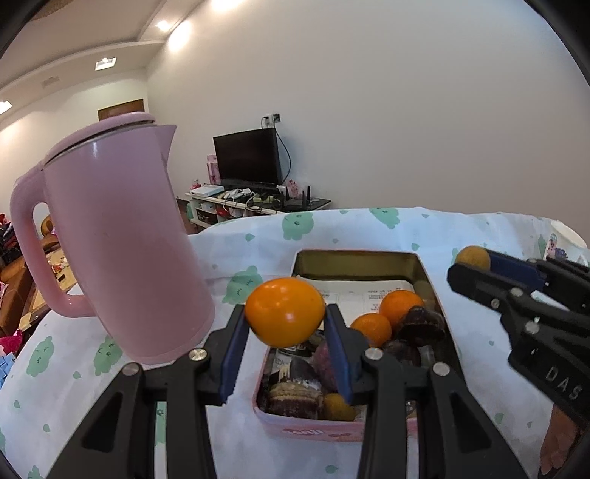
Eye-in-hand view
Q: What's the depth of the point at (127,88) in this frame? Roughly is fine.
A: 103 inches.
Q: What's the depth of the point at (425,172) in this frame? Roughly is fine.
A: 45 inches.
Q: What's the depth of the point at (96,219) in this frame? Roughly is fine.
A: 5 inches.
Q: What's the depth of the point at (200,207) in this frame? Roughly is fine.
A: 87 inches.
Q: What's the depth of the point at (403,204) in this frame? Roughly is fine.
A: 51 inches.
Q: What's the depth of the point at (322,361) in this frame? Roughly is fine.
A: 6 inches.
